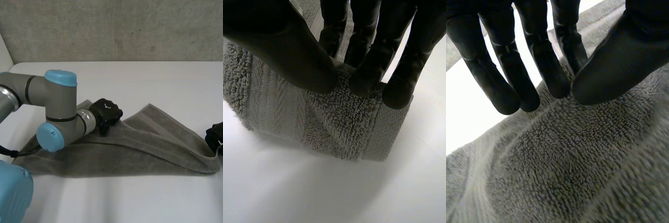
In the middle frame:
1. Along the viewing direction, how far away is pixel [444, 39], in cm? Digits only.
37.0
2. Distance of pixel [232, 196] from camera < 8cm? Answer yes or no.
No
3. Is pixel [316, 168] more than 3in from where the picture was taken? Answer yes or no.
Yes
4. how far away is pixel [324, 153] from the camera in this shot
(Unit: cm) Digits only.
15.1
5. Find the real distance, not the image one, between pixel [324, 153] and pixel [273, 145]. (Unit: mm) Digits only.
43
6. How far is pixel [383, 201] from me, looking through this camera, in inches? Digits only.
5.8
